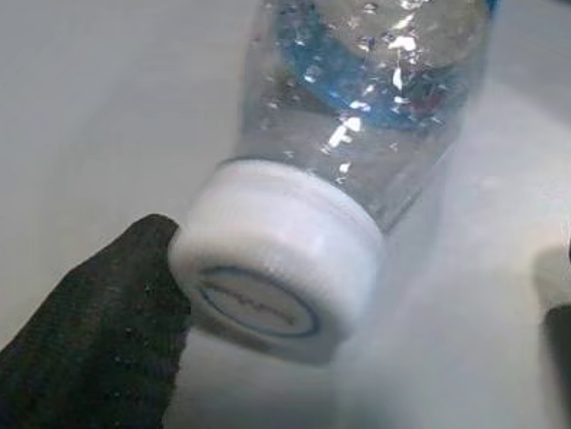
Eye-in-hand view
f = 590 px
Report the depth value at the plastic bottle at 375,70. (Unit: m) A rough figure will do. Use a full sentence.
The distance between the lens and the plastic bottle at 375,70 is 0.10 meters.
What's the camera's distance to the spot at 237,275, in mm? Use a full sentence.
Measured from the camera, the spot at 237,275 is 78 millimeters away.
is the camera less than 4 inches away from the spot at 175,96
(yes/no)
no
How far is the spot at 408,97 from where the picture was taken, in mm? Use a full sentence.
Relative to the camera, the spot at 408,97 sits at a depth of 97 millimeters.
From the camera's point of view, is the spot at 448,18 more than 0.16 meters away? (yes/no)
no
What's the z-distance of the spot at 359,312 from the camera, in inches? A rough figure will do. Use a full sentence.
The spot at 359,312 has a depth from the camera of 3 inches.
